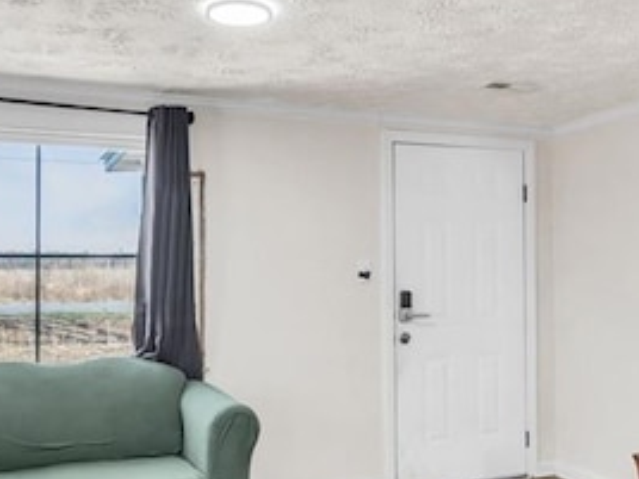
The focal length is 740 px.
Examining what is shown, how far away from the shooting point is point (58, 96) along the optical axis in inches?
142

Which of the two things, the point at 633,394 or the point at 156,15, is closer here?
the point at 156,15

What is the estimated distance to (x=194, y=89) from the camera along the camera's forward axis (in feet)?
12.1

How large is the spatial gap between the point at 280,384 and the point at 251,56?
5.79ft

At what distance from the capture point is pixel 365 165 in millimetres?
4245

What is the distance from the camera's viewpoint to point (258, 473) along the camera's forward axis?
3.84 metres

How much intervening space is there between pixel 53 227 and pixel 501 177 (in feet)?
8.69

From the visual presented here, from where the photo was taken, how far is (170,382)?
347 centimetres

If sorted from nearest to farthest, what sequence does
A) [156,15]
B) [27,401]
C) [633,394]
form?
[156,15] < [27,401] < [633,394]

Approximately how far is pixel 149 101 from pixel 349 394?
6.28 feet

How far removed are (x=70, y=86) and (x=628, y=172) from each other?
2968 mm

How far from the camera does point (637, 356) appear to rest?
3986 mm

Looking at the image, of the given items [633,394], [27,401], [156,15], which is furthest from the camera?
[633,394]

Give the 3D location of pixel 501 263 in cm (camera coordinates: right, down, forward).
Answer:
(113, 16, 457)

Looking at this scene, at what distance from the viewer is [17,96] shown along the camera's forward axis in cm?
354

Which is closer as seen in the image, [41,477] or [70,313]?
[41,477]

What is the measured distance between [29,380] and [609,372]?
3.11m

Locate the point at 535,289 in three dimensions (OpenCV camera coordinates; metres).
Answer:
(1.35, 0.32, 4.64)

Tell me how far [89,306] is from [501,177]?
2.57m

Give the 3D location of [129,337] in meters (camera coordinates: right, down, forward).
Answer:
(-0.98, 0.51, 3.76)

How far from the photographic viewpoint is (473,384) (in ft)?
14.6

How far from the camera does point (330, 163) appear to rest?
4.16 m

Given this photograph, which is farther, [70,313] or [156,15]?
[70,313]
